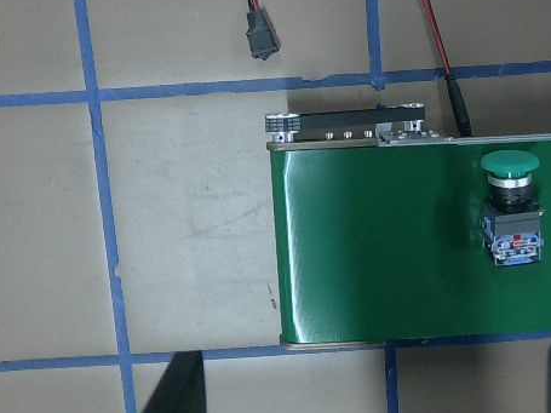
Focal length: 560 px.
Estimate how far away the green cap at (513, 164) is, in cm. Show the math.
Real size ~ 3.8 cm
Edge pixels: (481, 164), (538, 164)
Size in pixels = 538 - 481 = 57 px
Depth = focal length * real size / size in pixels = 560 * 3.8 / 57 = 37.3 cm
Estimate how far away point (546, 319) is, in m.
0.43
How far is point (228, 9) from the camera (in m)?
0.46
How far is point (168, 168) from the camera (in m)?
0.48
